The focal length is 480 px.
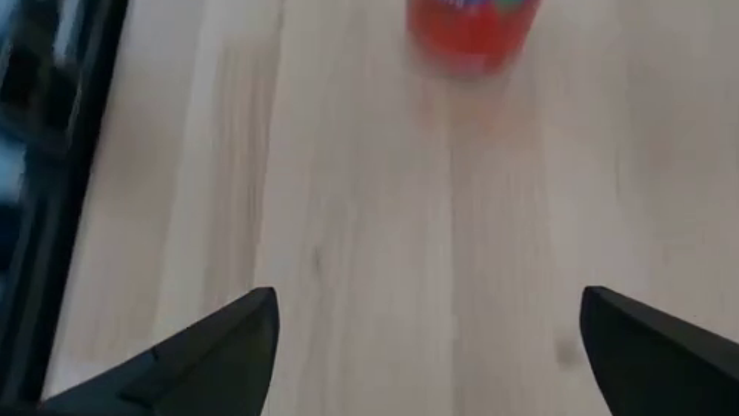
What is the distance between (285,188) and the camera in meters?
0.244

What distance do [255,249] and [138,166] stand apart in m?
0.079

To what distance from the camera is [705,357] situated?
0.069 m

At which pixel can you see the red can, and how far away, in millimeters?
[477, 14], 217 millimeters

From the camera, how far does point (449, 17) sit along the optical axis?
22.5 cm

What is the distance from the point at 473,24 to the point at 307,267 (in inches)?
5.38

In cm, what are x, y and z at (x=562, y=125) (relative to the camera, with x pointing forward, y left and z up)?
(24.3, -9.8, 4.2)

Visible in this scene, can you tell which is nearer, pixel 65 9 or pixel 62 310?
pixel 62 310

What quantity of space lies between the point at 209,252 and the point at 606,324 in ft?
0.623

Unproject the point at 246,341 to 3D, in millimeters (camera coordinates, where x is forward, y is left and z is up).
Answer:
(84, 21, -23)

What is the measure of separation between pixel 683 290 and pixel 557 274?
0.057 metres

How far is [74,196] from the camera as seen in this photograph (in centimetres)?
24.9

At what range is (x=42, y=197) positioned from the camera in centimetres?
24.5

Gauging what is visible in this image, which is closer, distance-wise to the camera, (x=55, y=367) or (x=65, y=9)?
(x=55, y=367)

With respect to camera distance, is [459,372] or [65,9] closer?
[459,372]

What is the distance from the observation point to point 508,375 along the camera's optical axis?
0.206 meters

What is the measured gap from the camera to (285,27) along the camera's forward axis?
27.6 centimetres

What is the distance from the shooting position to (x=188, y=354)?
71 mm
